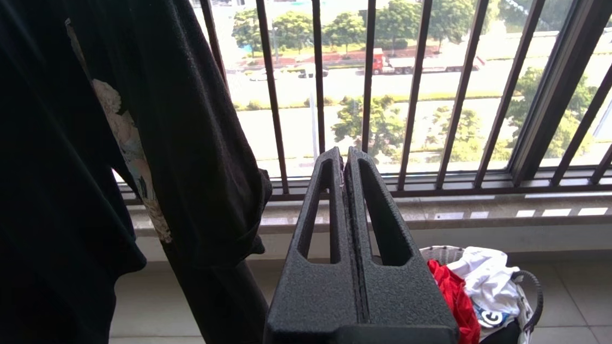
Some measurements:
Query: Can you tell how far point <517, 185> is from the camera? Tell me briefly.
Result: About 1.140 m.
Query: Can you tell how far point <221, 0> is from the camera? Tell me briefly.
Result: About 0.805 m.
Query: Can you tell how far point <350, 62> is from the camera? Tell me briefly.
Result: About 0.904 m.
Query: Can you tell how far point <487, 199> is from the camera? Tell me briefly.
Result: About 1.159 m.
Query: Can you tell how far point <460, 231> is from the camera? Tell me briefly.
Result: About 1.154 m.
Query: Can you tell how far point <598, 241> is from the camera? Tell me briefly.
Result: About 1.175 m.
